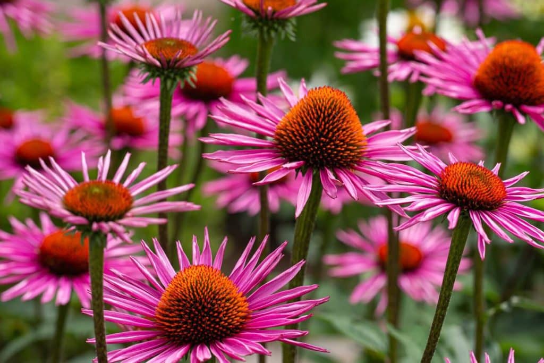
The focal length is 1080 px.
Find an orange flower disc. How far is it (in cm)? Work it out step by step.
Position in the image: (201, 307)
Edges: (155, 312), (247, 302)
Size in the image = √((247 - 155)² + (312 - 302)²) = 93 px
True size ≈ 3.5 cm
Depth = focal length × true size / size in the image = 1080 × 3.5 / 93 = 40.6 cm
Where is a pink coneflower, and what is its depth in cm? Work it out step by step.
Position in the image: (306, 140)
Edges: (203, 138), (404, 155)
Size in the image = √((404 - 203)² + (155 - 138)²) = 202 px
True size ≈ 8.3 cm
Depth = focal length × true size / size in the image = 1080 × 8.3 / 202 = 44.4 cm
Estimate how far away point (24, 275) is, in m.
0.528
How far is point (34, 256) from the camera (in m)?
0.540
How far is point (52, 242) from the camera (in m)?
0.523
